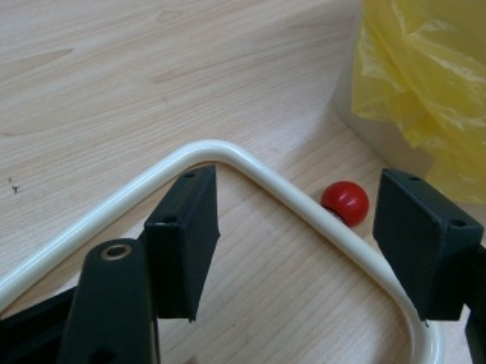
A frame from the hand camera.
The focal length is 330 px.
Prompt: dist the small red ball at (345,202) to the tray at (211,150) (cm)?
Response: 7.5 centimetres

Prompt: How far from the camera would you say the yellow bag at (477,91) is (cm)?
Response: 12.3 centimetres

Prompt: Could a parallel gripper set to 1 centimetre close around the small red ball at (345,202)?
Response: no

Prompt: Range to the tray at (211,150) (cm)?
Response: 17.7 centimetres

